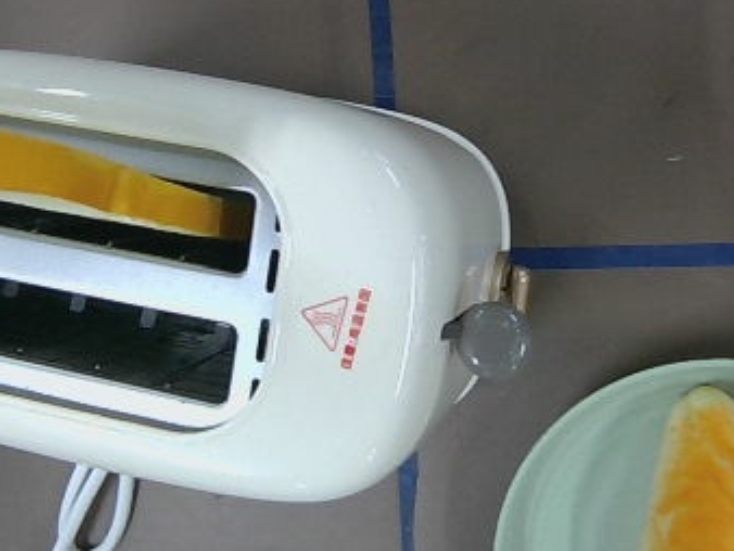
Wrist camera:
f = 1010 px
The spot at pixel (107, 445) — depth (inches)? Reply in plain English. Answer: Measured from the camera, the spot at pixel (107, 445) is 12.9in away.
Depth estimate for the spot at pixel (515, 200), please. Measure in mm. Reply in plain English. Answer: In camera coordinates, the spot at pixel (515, 200) has a depth of 448mm.
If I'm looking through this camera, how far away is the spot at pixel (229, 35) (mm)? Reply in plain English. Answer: The spot at pixel (229, 35) lies at roughly 469mm from the camera.
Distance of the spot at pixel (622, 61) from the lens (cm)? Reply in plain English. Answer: The spot at pixel (622, 61) has a depth from the camera of 42.7cm.
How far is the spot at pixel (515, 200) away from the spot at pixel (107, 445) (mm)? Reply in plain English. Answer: Between the spot at pixel (515, 200) and the spot at pixel (107, 445), the distance is 211mm.
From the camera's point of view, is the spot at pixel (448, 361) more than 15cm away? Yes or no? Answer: Yes
